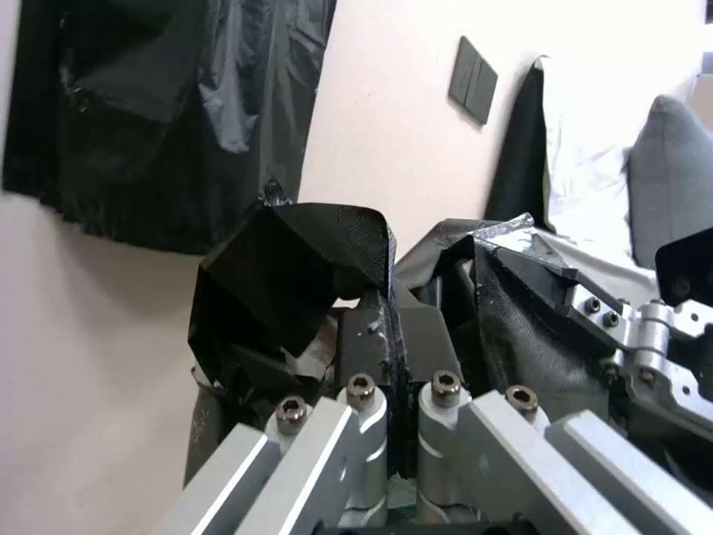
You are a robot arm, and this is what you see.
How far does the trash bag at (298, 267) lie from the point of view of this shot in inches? The trash bag at (298, 267) lies at roughly 6.7 inches from the camera.
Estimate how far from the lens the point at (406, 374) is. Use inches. Relative to the camera, the point at (406, 374) sits at a depth of 4.6 inches.
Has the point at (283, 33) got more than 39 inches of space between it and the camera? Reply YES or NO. NO
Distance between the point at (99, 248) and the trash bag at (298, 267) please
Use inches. Measured point to point, the point at (99, 248) and the trash bag at (298, 267) are 12.3 inches apart.
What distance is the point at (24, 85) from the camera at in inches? The estimated depth of the point at (24, 85) from the camera is 11.8 inches.
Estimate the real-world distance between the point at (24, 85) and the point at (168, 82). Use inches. Between the point at (24, 85) and the point at (168, 82), the distance is 4.5 inches.
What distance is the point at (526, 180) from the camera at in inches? The distance between the lens and the point at (526, 180) is 36.4 inches.
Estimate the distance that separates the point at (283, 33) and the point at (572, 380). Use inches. The 3D distance between the point at (283, 33) and the point at (572, 380) comes to 15.0 inches.
